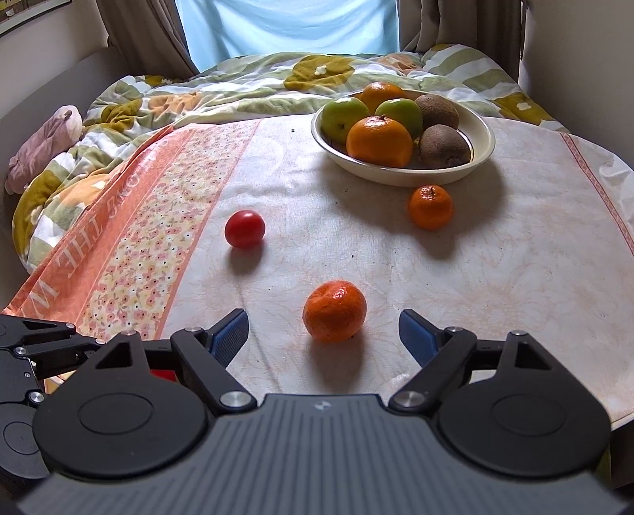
Operator: Reading the photo left to right like a line of English text, do you come to the kiwi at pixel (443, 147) after or before the photo's centre? Return JSON.
Robot: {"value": "after"}
Operator: Scanning the image like a line of Arabic text, which would you come to first, the tangerine at pixel (335, 310) or the kiwi? Return JSON.
Robot: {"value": "the kiwi"}
Operator: Would rotating the camera to the left push the bowl at pixel (474, 129) further from the centre of view? Return JSON.
Robot: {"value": "yes"}
Operator: Suppose the image is mirrored top-to-bottom; is the kiwi then positioned lower in it than the tangerine at pixel (335, 310)? Return JSON.
Robot: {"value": "yes"}
Operator: Would the kiwi lead if the tangerine at pixel (335, 310) and the kiwi got reeled in toward the camera together? Return JSON.
Robot: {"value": "no"}
Operator: If a depth cutoff kept only the closer of the tangerine at pixel (335, 310) and the kiwi, would the tangerine at pixel (335, 310) be cut out? Return JSON.
Robot: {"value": "no"}
